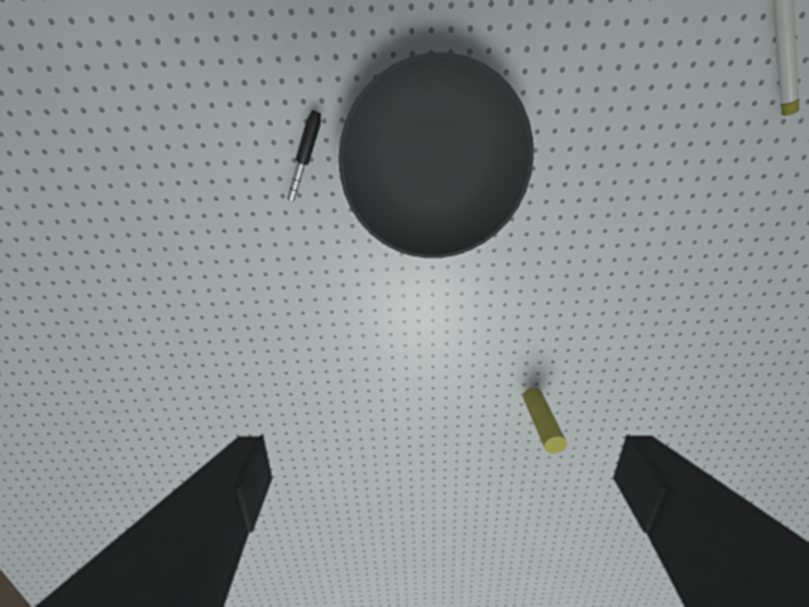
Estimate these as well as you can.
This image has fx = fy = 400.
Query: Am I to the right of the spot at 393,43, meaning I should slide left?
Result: yep
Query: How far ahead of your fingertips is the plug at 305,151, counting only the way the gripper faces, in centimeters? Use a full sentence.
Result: Moving straight along its axis, the tool tip reaches the level of the plug at 305,151 after 21.5 cm.
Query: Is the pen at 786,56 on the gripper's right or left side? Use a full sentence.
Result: To line up with the pen at 786,56, the gripper must shift right.
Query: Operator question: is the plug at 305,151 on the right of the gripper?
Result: nope
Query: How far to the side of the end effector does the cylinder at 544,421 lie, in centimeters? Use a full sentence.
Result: In the left-right direction, the cylinder at 544,421 is displaced from the claw by 11.1 cm right.
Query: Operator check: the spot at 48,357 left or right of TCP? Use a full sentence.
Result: Compared with the jaws, the spot at 48,357 is off to the left.
